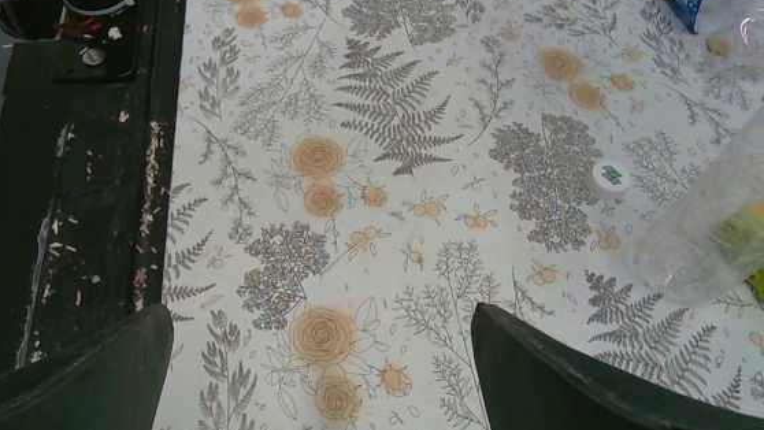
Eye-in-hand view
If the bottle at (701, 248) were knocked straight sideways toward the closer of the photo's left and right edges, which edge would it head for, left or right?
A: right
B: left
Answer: A: right
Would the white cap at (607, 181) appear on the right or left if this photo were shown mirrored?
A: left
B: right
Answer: A: left
